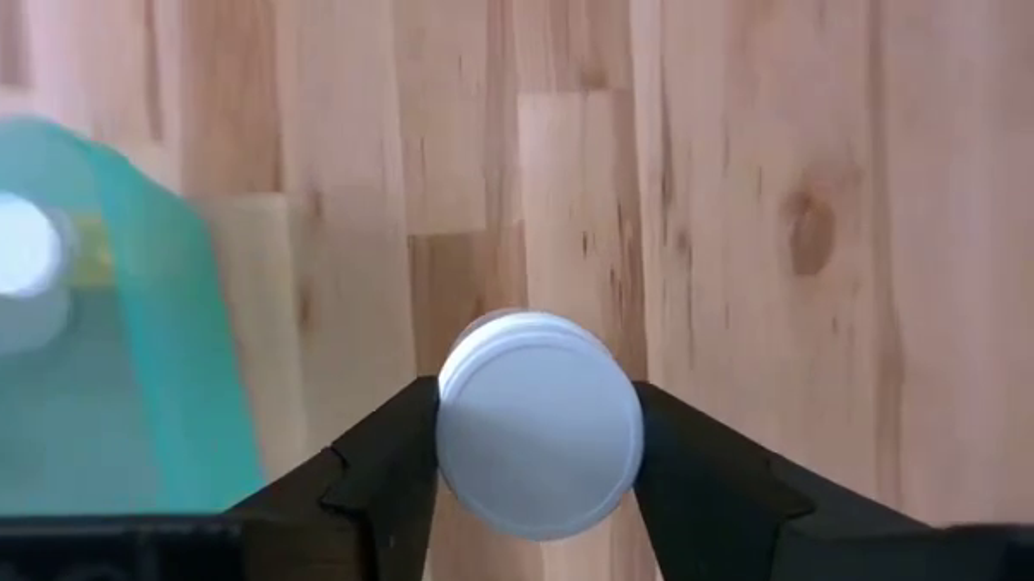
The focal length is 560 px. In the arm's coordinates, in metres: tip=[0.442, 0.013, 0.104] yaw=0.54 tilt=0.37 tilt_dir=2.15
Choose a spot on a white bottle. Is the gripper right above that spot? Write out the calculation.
White bottle: pixel (541, 436)
Going straight down, the gripper lands at: (540, 410)
Gap right in the image ≈ -0.001 m
Gap up in the image ≈ -0.003 m
Image right, in the arm's axes = (cos(yaw), sin(yaw)) = (cos(0.54), sin(0.54)) = (0.858, 0.514)
Image up, in the arm's axes = (-sin(yaw), cos(yaw)) = (-0.514, 0.858)
Move = gap right * image right + gap up * image up = -0.001 * (0.858, 0.514) + (-0.003) * (-0.514, 0.858) = (0.001, -0.003) m
New position = tip + move = (0.442, 0.013) + (0.001, -0.003) = (0.443, 0.010) m
Distance to move = sqrt(0.001^2 + (-0.003)^2) = 0.003 m
Lined up (within 0.02 m)? 0.003 < 0.02, so yes
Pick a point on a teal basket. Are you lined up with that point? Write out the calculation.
Teal basket: pixel (95, 425)
Going straight down, the gripper lands at: (540, 410)
Gap right in the image ≈ -0.165 m
Gap up in the image ≈ -0.022 m
Image right, in the arm's axes = (cos(yaw), sin(yaw)) = (cos(0.54), sin(0.54)) = (0.858, 0.514)
Image up, in the arm's axes = (-sin(yaw), cos(yaw)) = (-0.514, 0.858)
Move = gap right * image right + gap up * image up = -0.165 * (0.858, 0.514) + (-0.022) * (-0.514, 0.858) = (-0.130, -0.104) m
New position = tip + move = (0.442, 0.013) + (-0.130, -0.104) = (0.312, -0.091) m
Distance to move = sqrt((-0.130)^2 + (-0.104)^2) = 0.166 m
Lined up (within 0.02 m)? 0.166 >= 0.02, so no
